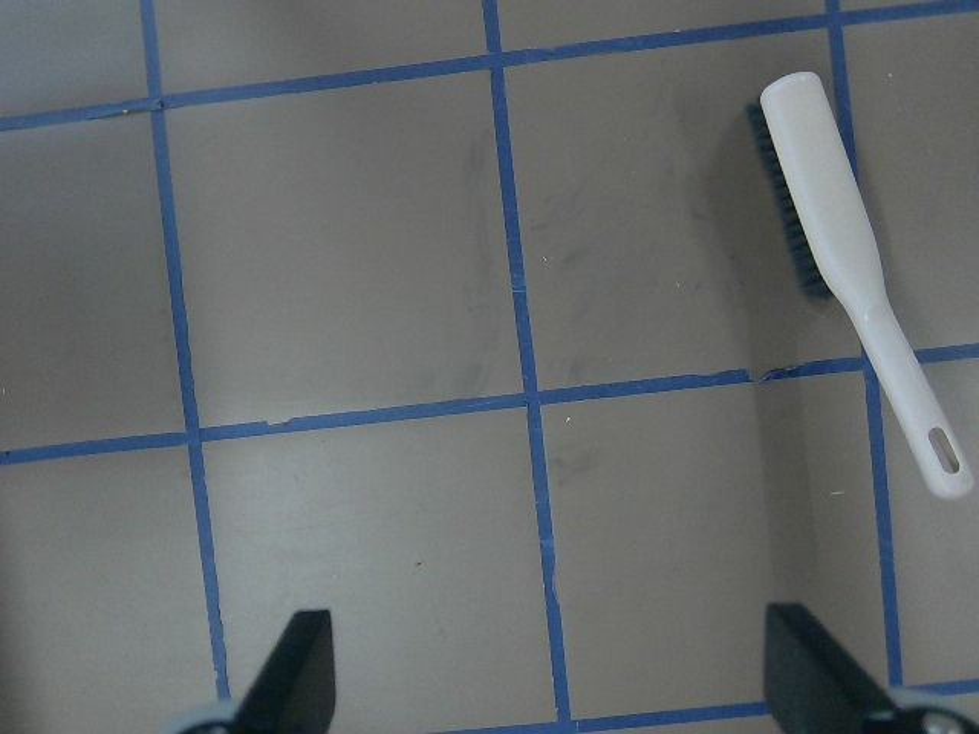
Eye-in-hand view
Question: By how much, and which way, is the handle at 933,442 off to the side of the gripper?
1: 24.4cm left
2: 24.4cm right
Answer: 2

